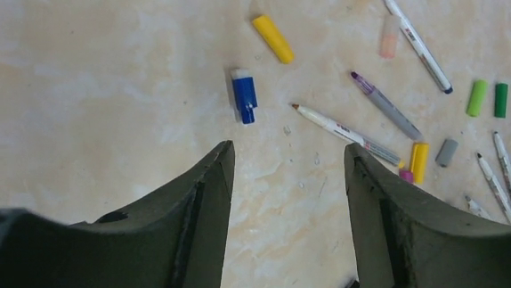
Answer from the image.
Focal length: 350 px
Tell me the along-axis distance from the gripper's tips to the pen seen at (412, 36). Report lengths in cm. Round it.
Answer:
Roughly 19 cm
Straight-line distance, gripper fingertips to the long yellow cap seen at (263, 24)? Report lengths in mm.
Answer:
Roughly 134 mm
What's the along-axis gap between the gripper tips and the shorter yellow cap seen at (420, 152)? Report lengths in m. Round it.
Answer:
Roughly 0.11 m
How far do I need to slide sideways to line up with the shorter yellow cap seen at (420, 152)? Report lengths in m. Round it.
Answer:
0.13 m right
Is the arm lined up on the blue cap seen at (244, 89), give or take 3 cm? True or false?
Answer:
False
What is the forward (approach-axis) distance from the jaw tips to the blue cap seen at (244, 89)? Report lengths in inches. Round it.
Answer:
Roughly 3 in
